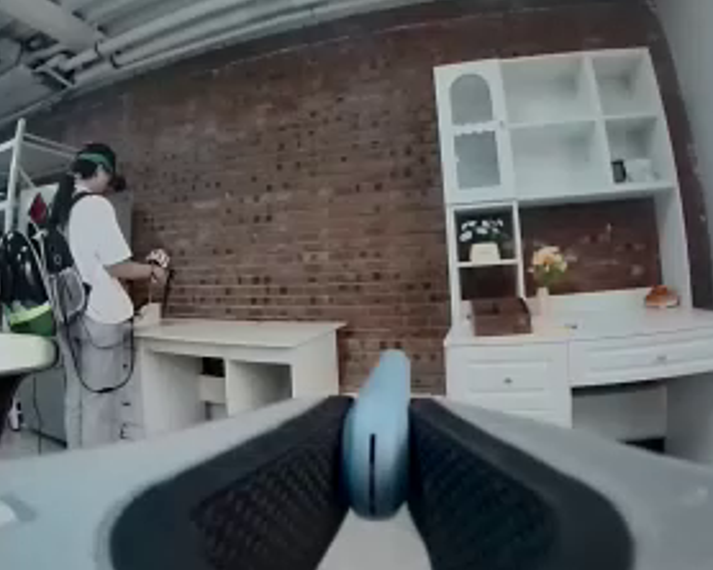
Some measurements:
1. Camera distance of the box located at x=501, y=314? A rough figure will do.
Roughly 4 feet.
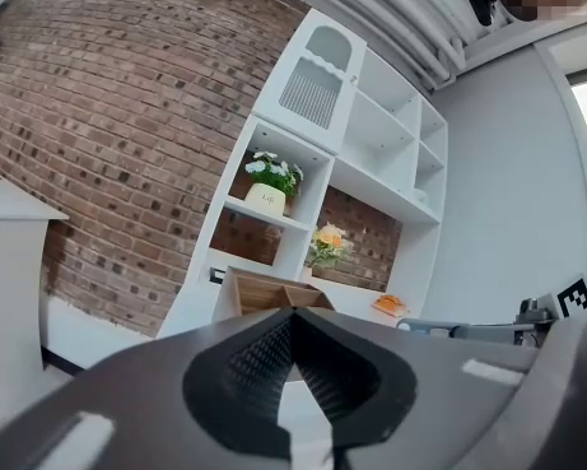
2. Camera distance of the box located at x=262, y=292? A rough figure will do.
Roughly 1 foot.
